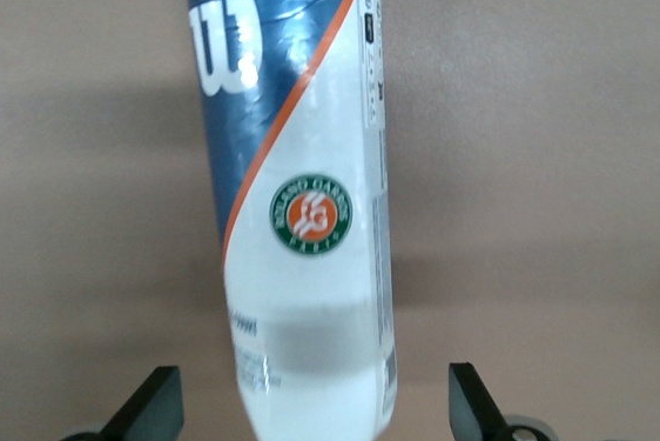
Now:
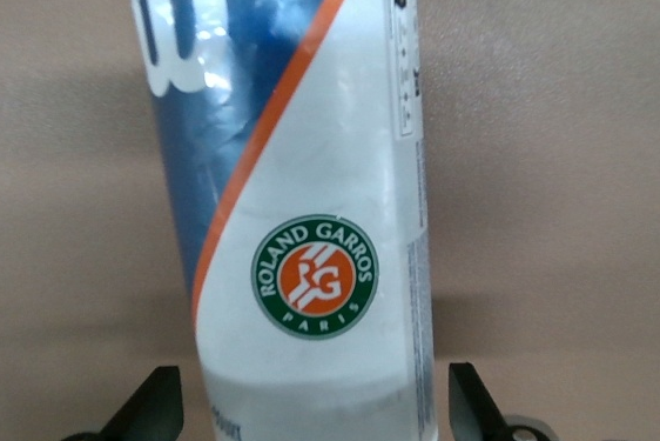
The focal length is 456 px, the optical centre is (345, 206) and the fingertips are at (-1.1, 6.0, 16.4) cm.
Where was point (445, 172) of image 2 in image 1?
[404, 157]
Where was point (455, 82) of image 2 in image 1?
[412, 91]
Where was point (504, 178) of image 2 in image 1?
[448, 163]
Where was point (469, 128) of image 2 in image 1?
[422, 125]
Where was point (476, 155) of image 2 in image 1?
[427, 145]
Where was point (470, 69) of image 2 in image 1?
[423, 82]
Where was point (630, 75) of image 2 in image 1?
[539, 91]
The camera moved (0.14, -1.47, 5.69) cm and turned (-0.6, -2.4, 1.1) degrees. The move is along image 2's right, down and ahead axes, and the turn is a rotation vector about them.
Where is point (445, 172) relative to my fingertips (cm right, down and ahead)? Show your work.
In image 1: (404, 157)
Lens distortion: small
With the camera's turn undone = (404, 157) rotated by (0.6, 2.4, -1.1) degrees = (423, 151)
Disparity in x = 423 - 445 = -22 px
Pixels from centre = 423 - 345 = 78 px
Depth = (focal length × move right - pixels from centre × move ahead) / disparity = (456 × 0.14 - 78 × 5.69) / (-22) = (63.84 - 443.82) / (-22) = -379.98 / (-22) = 17.3 cm
Right of the camera = (x - centre x) × depth / focal length = (445 - 345) × 17.3 / 456 = 3.8 cm
Down from the camera = (y - centre y) × depth / focal length = (172 - 206) × 17.3 / 456 = -1.3 cm
Offset = (right, down, depth) - fingertips = (3.8, -1.3, 17.3) - (-1.1, 6.0, 16.4) = (4.9, -7.3, 0.9) cm
Between the fingers? no
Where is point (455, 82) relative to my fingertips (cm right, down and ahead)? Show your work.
In image 1: (412, 91)
Lens distortion: small
With the camera's turn undone = (412, 91) rotated by (0.6, 2.4, -1.1) degrees = (430, 84)
Disparity in x = 430 - 455 = -25 px
Pixels from centre = 430 - 345 = 85 px
Depth = (focal length × move right - pixels from centre × move ahead) / disparity = (456 × 0.14 - 85 × 5.69) / (-25) = (63.84 - 483.65) / (-25) = -419.81 / (-25) = 16.8 cm
Right of the camera = (x - centre x) × depth / focal length = (455 - 345) × 16.8 / 456 = 4.1 cm
Down from the camera = (y - centre y) × depth / focal length = (82 - 206) × 16.8 / 456 = -4.6 cm
Offset = (right, down, depth) - fingertips = (4.1, -4.6, 16.8) - (-1.1, 6.0, 16.4) = (5.2, -10.6, 0.4) cm
Between the fingers? no
